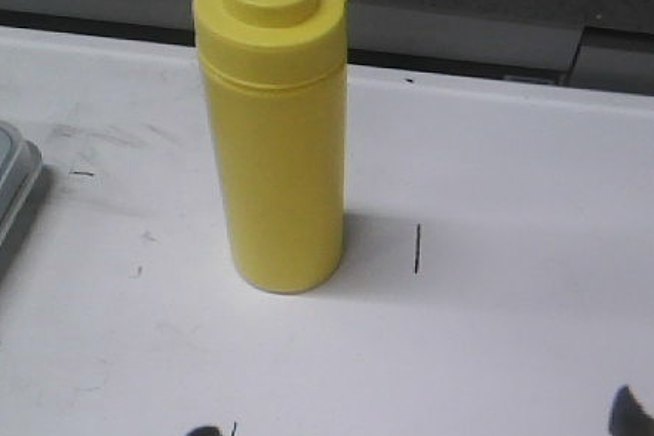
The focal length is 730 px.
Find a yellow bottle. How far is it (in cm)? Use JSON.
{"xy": [269, 14], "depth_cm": 27.7}
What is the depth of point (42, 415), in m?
0.35
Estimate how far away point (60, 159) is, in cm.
44.8
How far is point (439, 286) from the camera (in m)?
0.42
